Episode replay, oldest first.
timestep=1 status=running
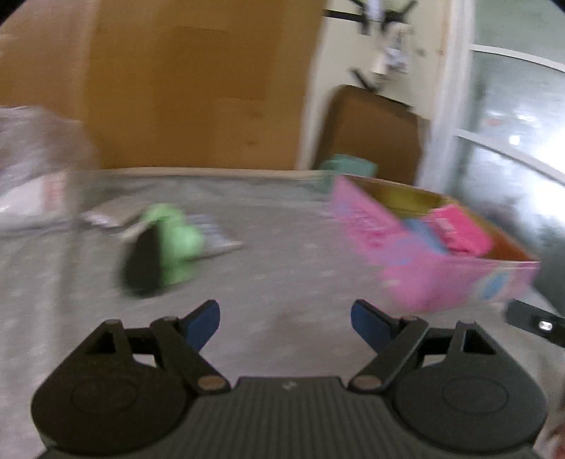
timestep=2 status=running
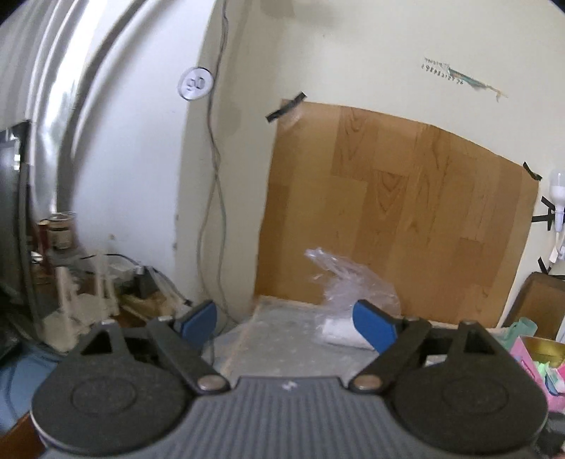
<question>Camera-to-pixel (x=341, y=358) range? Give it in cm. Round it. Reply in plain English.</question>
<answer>About 52 centimetres.</answer>
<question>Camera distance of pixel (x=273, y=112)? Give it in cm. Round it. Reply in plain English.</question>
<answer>Maybe 56 centimetres.</answer>
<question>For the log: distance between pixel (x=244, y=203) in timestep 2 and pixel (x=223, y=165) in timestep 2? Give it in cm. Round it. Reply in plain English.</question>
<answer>Roughly 11 centimetres in a straight line.</answer>
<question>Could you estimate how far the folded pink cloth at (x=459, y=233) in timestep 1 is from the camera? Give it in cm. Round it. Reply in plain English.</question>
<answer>It's about 36 centimetres away.</answer>
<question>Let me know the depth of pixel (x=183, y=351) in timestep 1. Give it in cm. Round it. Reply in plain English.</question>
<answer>Roughly 7 centimetres from the viewpoint.</answer>
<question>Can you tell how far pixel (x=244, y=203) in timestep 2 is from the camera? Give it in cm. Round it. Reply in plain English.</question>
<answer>About 64 centimetres from the camera.</answer>
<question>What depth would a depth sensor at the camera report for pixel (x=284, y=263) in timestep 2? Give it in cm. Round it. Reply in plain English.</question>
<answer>Its depth is about 66 centimetres.</answer>
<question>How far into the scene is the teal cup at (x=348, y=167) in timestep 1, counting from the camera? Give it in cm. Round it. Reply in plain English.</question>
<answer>About 51 centimetres.</answer>
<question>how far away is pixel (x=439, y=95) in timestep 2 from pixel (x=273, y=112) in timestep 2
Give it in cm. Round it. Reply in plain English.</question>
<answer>About 41 centimetres, straight-line.</answer>
